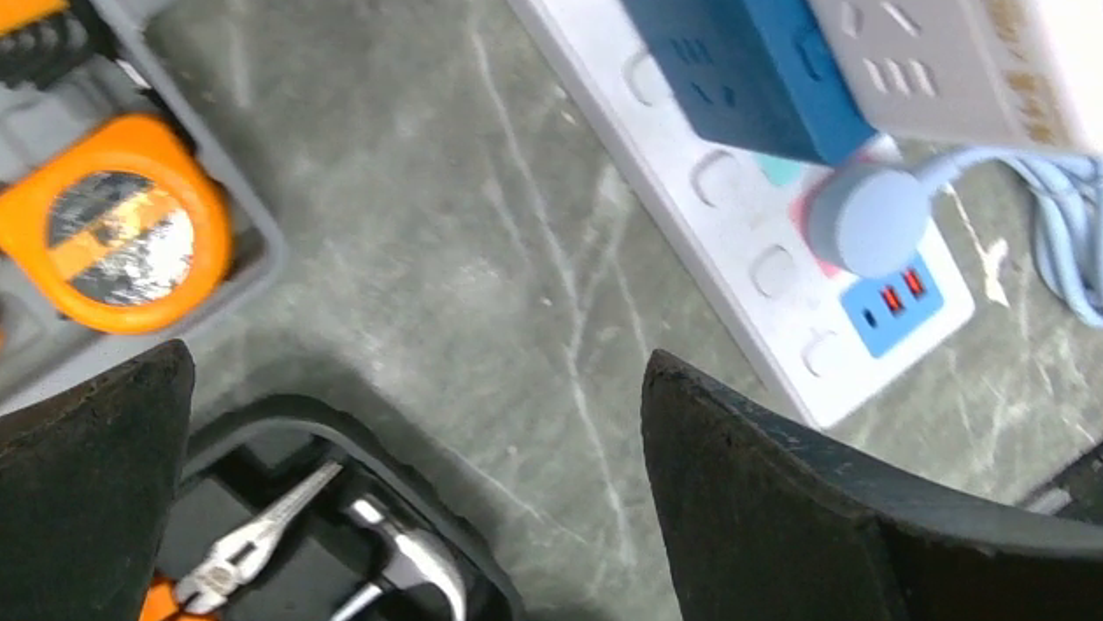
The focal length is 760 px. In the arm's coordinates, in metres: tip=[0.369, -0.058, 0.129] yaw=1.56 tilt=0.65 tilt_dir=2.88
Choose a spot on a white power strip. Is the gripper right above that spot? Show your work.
White power strip: pixel (719, 193)
Going straight down, the gripper lands at: (367, 238)
Gap right in the picture ≈ 0.112 m
Gap up in the picture ≈ 0.018 m
Picture right, in the arm's axes = (cos(yaw), sin(yaw)) = (cos(1.56), sin(1.56)) = (0.011, 1.000)
Picture up, in the arm's axes = (-sin(yaw), cos(yaw)) = (-1.000, 0.011)
Move = gap right · picture right + gap up · picture up = 0.112 · (0.011, 1.000) + 0.018 · (-1.000, 0.011) = (-0.017, 0.112) m
New position = tip + move = (0.369, -0.058) + (-0.017, 0.112) = (0.352, 0.054) m
Length of the move = √((-0.017)² + 0.112²) = 0.113 m
Lined up (within 0.02 m)? 0.113 ≥ 0.02, so no
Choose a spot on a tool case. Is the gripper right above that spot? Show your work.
Tool case: pixel (260, 448)
Going straight down, the gripper lands at: (367, 238)
Gap right in the picture ≈ -0.039 m
Gap up in the picture ≈ -0.069 m
Picture right, in the arm's axes = (cos(yaw), sin(yaw)) = (cos(1.56), sin(1.56)) = (0.011, 1.000)
Picture up, in the arm's axes = (-sin(yaw), cos(yaw)) = (-1.000, 0.011)
Move = gap right · picture right + gap up · picture up = -0.039 · (0.011, 1.000) + (-0.069) · (-1.000, 0.011) = (0.069, -0.040) m
New position = tip + move = (0.369, -0.058) + (0.069, -0.040) = (0.438, -0.098) m
Length of the move = √(0.069² + (-0.040)²) = 0.080 m
Lined up (within 0.02 m)? 0.080 ≥ 0.02, so no
